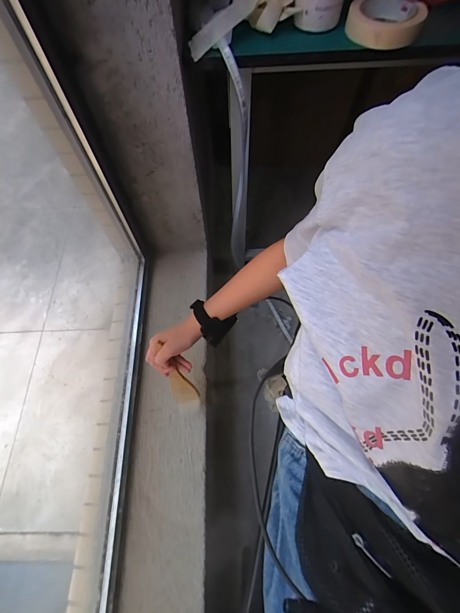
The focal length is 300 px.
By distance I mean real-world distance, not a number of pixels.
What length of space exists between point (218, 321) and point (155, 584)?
46.4 centimetres

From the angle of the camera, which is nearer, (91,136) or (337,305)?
(337,305)

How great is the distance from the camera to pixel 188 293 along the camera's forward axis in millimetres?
759

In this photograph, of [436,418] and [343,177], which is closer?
[436,418]

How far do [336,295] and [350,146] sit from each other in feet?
0.381

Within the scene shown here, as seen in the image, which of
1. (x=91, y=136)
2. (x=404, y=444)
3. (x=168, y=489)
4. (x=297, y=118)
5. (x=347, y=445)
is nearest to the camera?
(x=404, y=444)

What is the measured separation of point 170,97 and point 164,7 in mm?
106

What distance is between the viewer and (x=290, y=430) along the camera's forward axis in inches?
16.04

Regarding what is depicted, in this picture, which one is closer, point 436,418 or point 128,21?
point 436,418

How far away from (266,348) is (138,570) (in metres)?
0.640

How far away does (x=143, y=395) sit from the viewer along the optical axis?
655mm

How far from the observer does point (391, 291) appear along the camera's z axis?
0.206 meters

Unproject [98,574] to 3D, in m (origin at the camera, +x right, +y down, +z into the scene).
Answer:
(-0.207, 0.423, 0.478)

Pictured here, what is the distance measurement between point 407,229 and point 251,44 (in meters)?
0.431

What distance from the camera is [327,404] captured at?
31.0 centimetres

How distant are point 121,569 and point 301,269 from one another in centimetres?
60.7

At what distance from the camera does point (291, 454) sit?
39.1 centimetres

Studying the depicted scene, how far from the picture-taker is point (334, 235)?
26.2cm

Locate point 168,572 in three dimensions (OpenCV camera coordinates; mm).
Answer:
(-107, 460, 528)

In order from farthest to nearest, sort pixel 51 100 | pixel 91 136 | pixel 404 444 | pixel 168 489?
pixel 168 489, pixel 91 136, pixel 51 100, pixel 404 444

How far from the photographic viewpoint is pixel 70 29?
0.387 metres

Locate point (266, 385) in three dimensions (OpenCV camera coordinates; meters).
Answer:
(0.111, 0.241, 0.940)

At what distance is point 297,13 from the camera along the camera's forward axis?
0.445m
